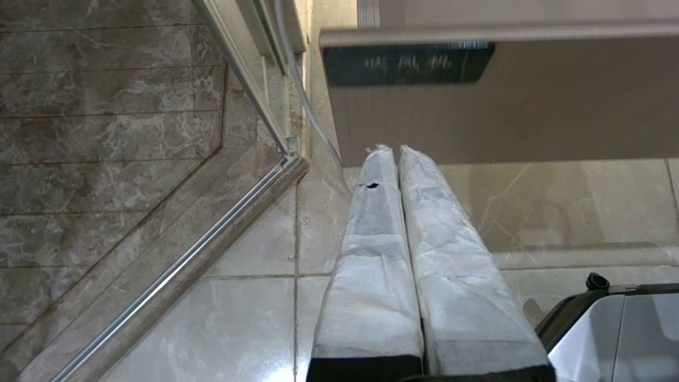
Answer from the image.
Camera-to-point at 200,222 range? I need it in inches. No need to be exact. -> around 25 in
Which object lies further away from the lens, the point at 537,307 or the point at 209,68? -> the point at 209,68
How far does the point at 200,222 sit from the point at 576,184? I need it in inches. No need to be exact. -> around 22 in
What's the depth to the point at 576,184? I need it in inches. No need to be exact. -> around 26 in
